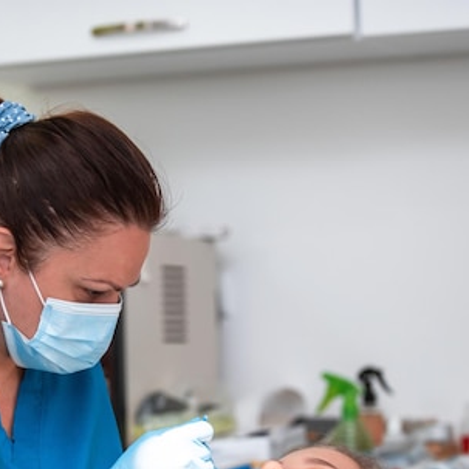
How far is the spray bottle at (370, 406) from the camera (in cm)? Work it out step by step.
Edge pixels: (371, 365), (377, 446)
Actual size ≈ 18.1 cm
Size in pixels = sqrt((377 - 371)^2 + (446 - 365)^2) = 81 px
Focal length ≈ 1120 px
Depth = focal length * actual size / size in pixels = 1120 * 18.1 / 81 = 250.3 cm
